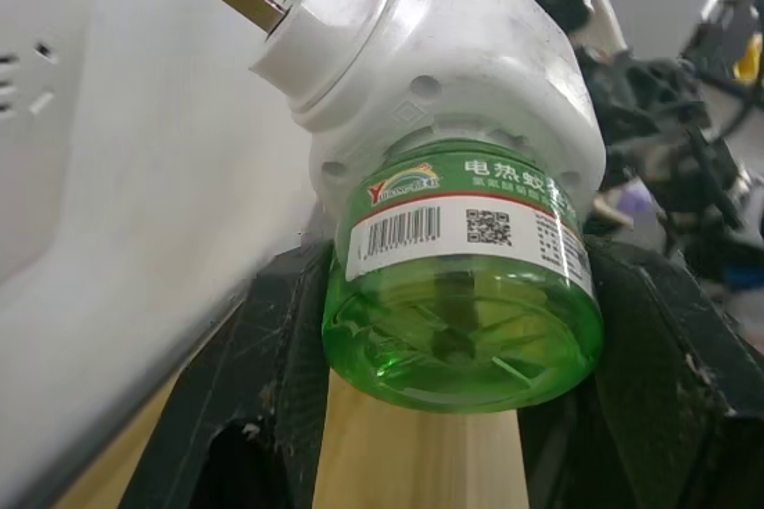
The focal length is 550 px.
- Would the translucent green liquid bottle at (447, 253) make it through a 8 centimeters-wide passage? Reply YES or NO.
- YES
